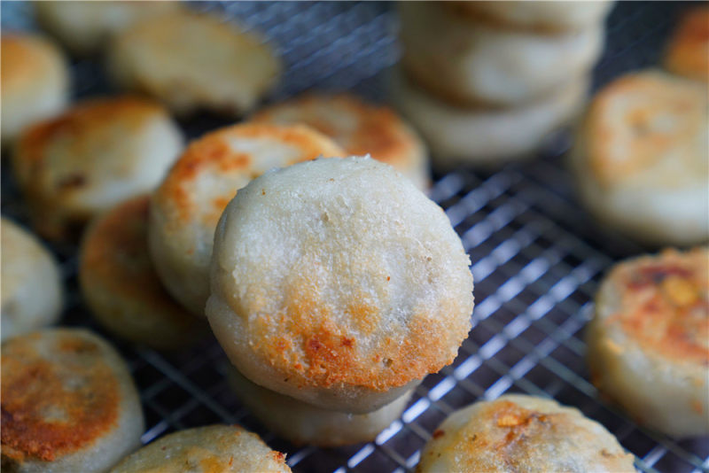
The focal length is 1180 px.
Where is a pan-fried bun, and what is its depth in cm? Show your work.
Position in the image: (337, 283)
Opposite edges: (214, 243), (470, 325)
Size in the image = √((470 - 214)² + (325 - 243)²) = 269 px
Real size ≈ 6.3 cm
Distance from the camera = focal length × real size / size in the image = 1180 × 6.3 / 269 = 27.6 cm
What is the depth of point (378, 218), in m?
0.279
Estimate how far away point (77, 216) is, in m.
0.410
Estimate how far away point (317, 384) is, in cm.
27.6
